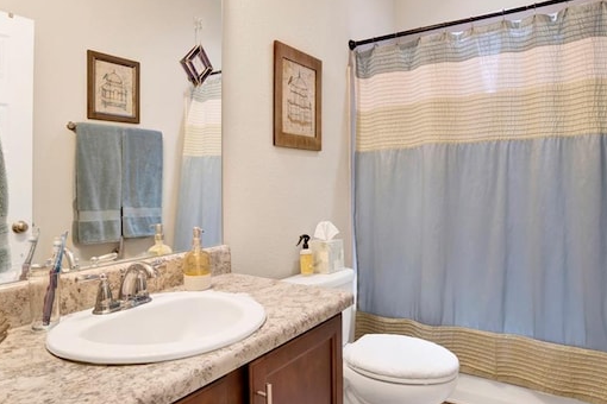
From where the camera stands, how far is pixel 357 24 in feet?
7.33

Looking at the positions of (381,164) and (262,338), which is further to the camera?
(381,164)

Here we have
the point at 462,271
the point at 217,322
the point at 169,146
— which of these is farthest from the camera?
the point at 462,271

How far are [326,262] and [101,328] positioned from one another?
3.37 ft

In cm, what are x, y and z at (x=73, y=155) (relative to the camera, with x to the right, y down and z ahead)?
(-61, -13, 105)

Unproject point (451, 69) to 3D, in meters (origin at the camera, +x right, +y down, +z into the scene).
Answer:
(0.79, -0.70, 1.94)

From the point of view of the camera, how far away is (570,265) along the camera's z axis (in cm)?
168

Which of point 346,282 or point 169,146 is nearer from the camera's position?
point 169,146

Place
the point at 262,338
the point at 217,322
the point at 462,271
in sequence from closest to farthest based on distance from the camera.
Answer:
1. the point at 262,338
2. the point at 217,322
3. the point at 462,271

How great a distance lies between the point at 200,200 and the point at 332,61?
1.16 metres

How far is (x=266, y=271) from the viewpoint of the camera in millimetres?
1631

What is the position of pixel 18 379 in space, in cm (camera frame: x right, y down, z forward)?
(-46, 29, 66)

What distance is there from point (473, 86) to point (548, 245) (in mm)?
861

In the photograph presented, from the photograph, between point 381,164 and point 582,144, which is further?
point 381,164

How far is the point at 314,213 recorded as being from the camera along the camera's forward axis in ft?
6.37

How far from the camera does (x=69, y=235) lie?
3.43 ft

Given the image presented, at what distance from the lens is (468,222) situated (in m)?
1.92

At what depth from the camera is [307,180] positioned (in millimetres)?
1885

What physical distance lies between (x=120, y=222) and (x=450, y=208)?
155cm

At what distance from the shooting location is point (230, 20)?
1.45 meters

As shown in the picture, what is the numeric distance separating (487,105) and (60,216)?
1.84 m

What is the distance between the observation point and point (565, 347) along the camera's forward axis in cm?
170

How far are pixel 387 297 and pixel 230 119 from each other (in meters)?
1.34
